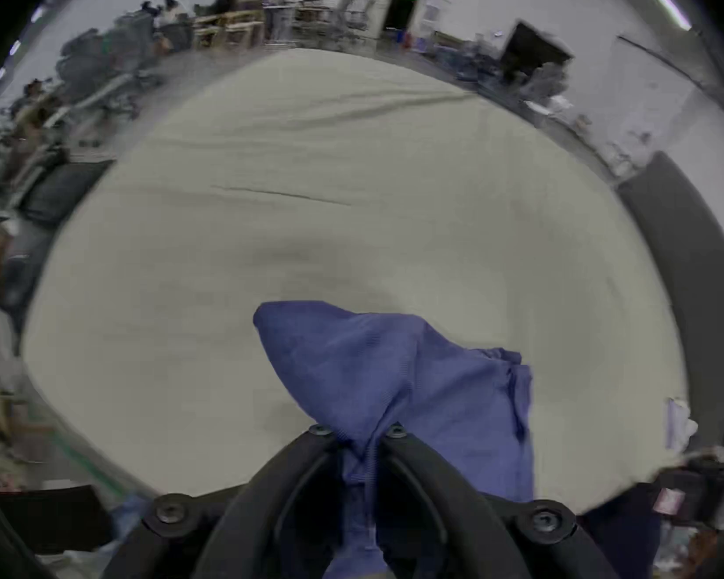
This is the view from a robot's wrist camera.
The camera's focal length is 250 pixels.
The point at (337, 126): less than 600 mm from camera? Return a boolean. true
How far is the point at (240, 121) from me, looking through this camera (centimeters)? 40.9 cm
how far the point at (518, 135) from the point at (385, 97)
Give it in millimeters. 520 mm
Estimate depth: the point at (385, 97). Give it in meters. 0.559 m
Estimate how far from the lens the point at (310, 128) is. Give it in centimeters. 41.9 cm
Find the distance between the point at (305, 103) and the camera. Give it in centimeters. 47.2 cm
